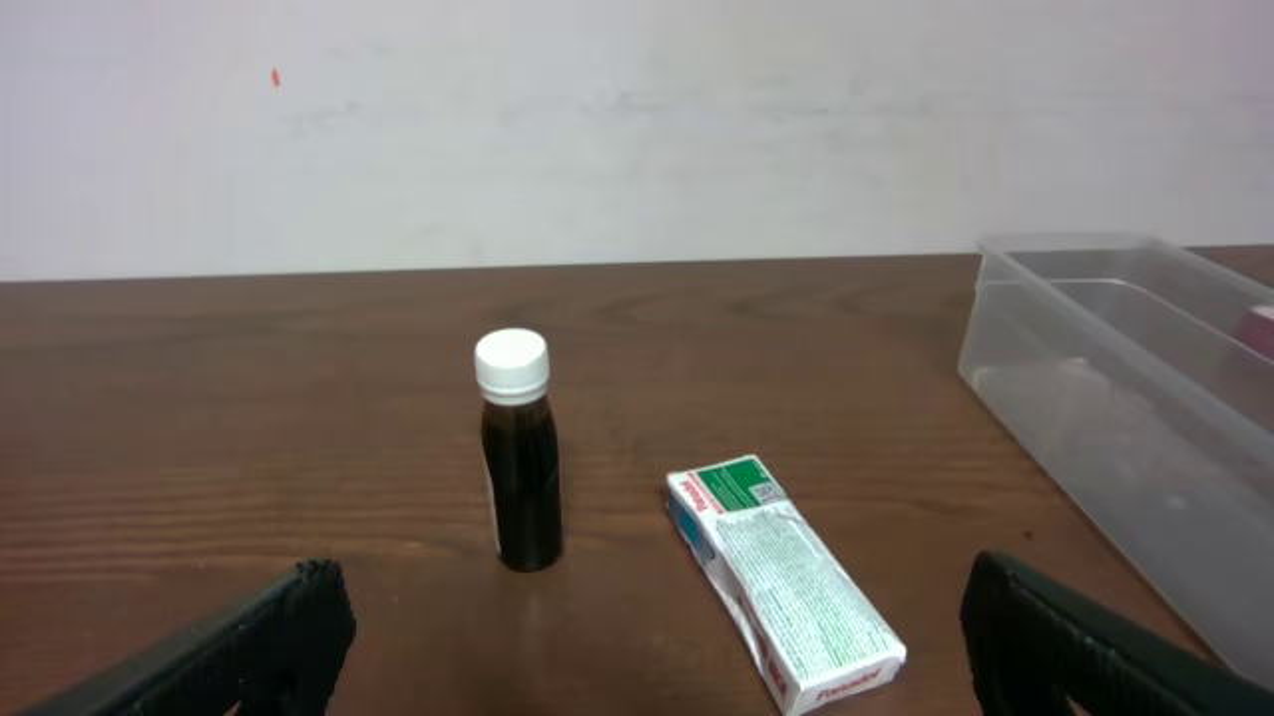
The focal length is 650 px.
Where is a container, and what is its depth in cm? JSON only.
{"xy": [1117, 366], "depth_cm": 31.0}
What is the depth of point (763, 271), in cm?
60.6
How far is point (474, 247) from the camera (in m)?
0.59
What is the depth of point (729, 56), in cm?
53.3
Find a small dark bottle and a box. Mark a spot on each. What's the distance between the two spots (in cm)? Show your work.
Small dark bottle: pixel (510, 355), depth ≈ 25.8 cm
Box: pixel (829, 653), depth ≈ 24.0 cm
Gap in the image plane ≈ 16.6 cm
Depth gap = 25.8 - 24.0 = 1.8 cm
Total distance = √(gap in the image plane² + depth gap²) = √(16.6² + 1.8²) = 16.7 cm
